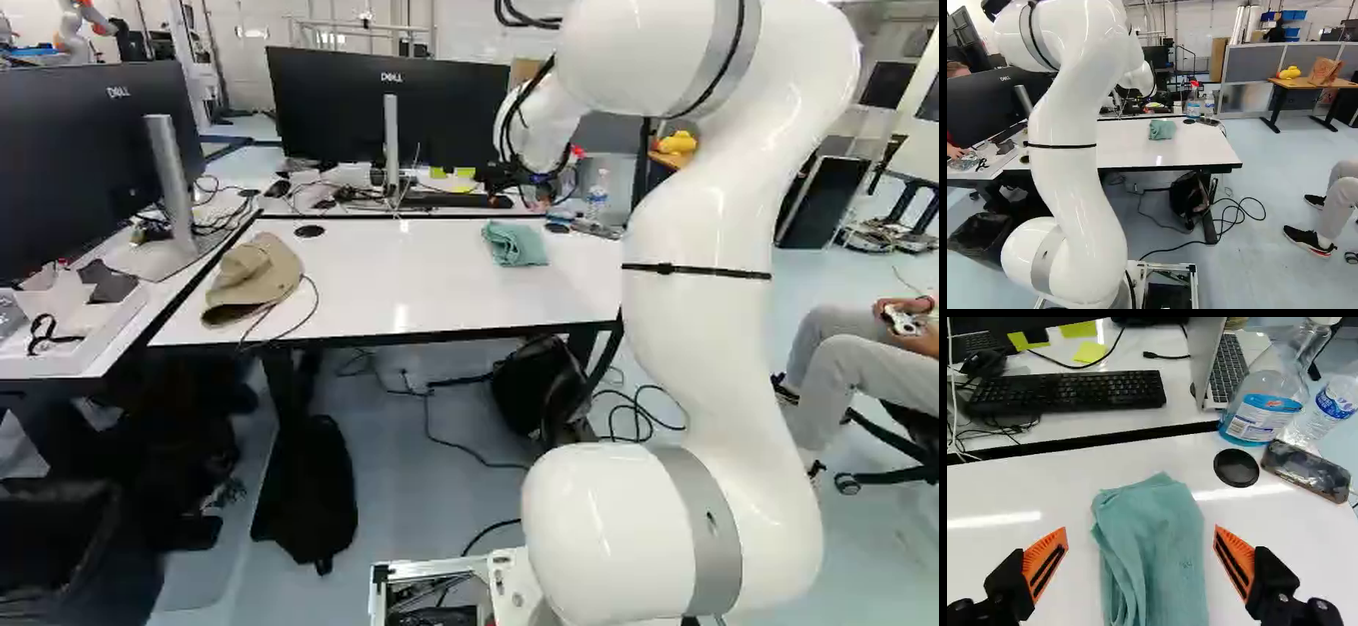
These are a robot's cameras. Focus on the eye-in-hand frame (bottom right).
What's the round black disc at (1235, 468)'s width? Report lengths in centimetres. Return JSON.
=> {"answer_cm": 9}
Which one is more distant from the lens: the round black disc at (1235, 468) or the spray bottle at (1262, 414)? Return JSON.
=> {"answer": "round black disc"}
